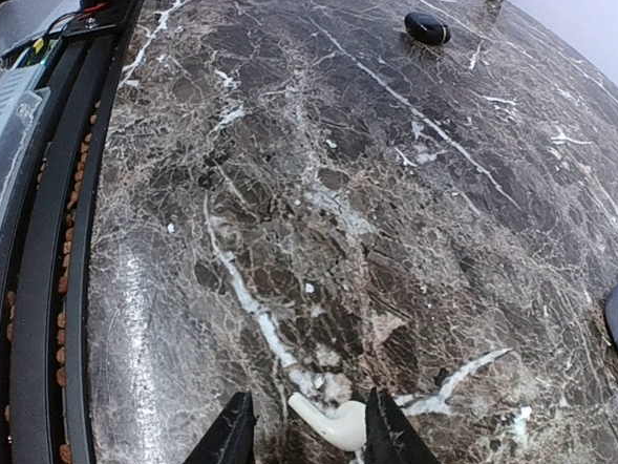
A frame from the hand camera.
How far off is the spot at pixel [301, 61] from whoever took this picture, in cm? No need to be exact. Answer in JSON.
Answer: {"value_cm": 27}
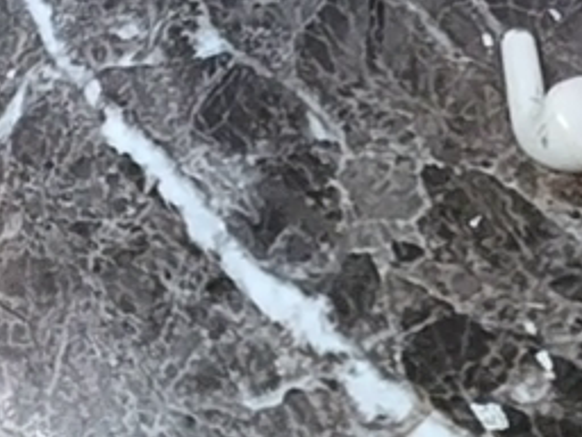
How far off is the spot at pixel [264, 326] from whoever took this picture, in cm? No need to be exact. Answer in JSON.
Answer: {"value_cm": 12}
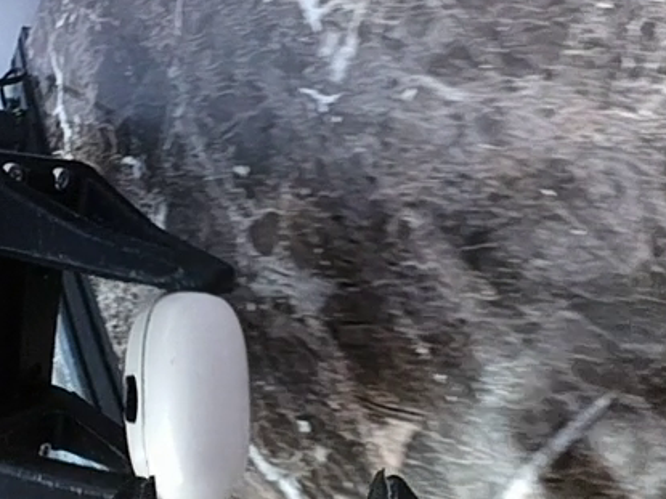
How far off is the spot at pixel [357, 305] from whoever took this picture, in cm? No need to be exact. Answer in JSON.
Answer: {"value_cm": 16}
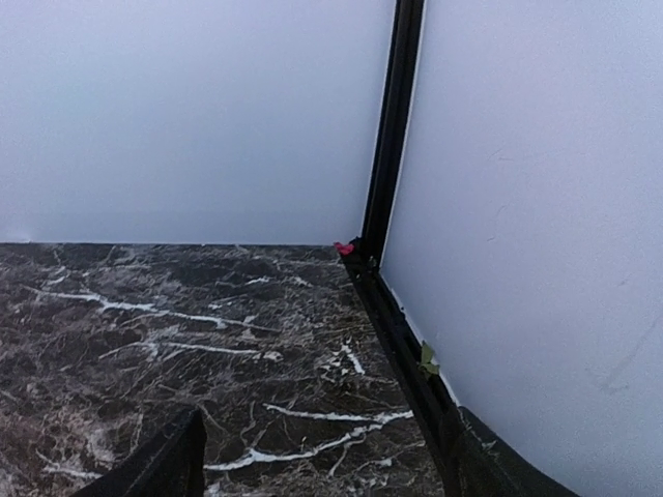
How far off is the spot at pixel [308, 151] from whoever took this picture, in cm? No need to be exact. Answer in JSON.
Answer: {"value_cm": 48}
